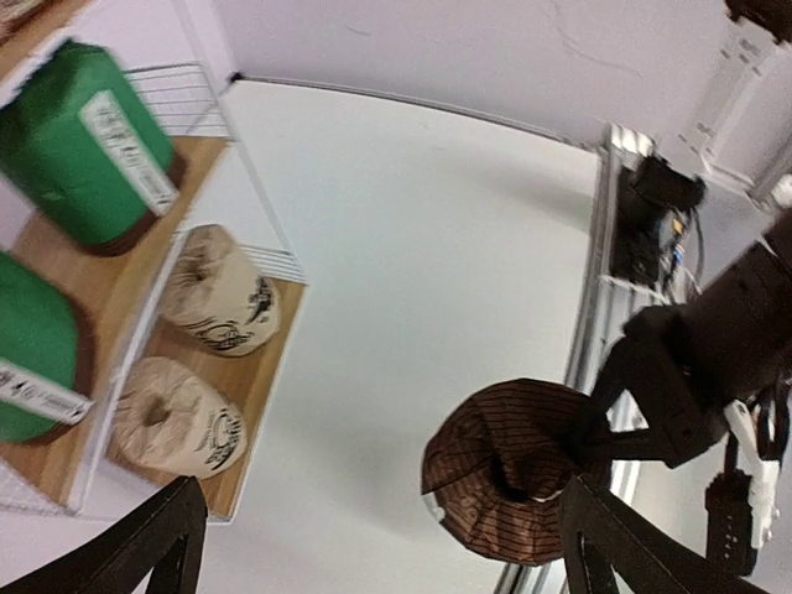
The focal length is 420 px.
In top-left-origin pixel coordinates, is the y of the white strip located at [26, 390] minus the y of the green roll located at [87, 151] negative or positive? Positive
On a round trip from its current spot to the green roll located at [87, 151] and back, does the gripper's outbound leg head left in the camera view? Yes
